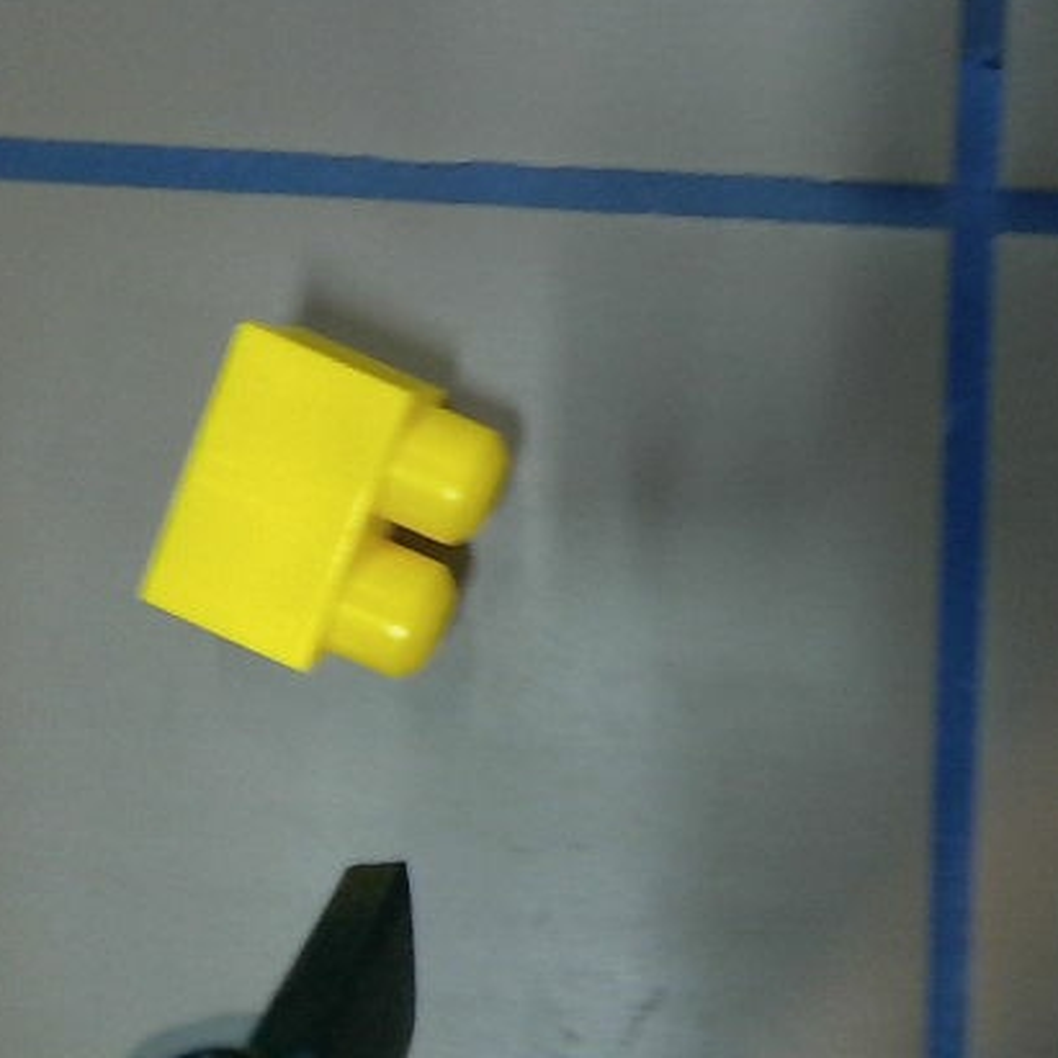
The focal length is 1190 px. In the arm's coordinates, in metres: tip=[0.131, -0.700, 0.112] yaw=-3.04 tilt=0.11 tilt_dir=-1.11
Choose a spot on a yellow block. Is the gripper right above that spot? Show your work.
Yellow block: pixel (325, 446)
Going straight down, the gripper lands at: (768, 694)
Error right in the picture ~ -0.088 m
Error up in the picture ~ 0.058 m
Picture right, in the arm's axes = (cos(yaw), sin(yaw)) = (cos(-3.04), sin(-3.04)) = (-0.995, -0.101)
Picture up, in the arm's axes = (-sin(yaw), cos(yaw)) = (0.101, -0.995)
Move = error right * picture right + error up * picture up = -0.088 * (-0.995, -0.101) + 0.058 * (0.101, -0.995) = (0.093, -0.049) m
Target = tip + move = (0.131, -0.700) + (0.093, -0.049) = (0.224, -0.749) m
Length of the move = sqrt(0.093**2 + (-0.049)**2) = 0.105 m
Lined up (within 0.02 m)? 0.105 >= 0.02, so no
